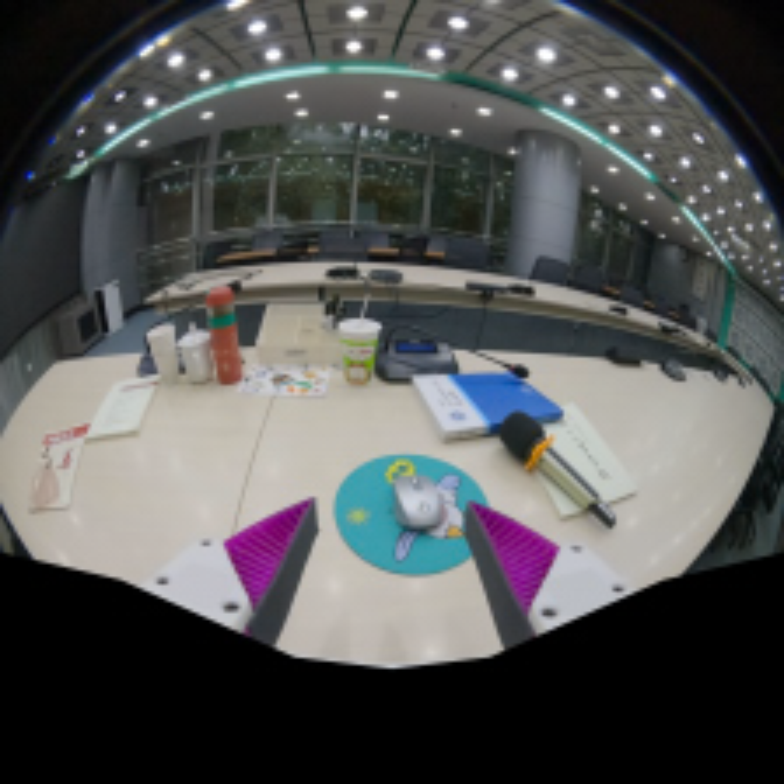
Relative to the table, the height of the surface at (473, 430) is 0.8 in.
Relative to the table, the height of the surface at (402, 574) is 0.0 in.
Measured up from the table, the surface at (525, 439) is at 2.2 in.
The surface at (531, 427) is 2.8 in above the table.
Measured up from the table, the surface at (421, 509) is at 1.3 in.
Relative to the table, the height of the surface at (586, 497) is 1.4 in.
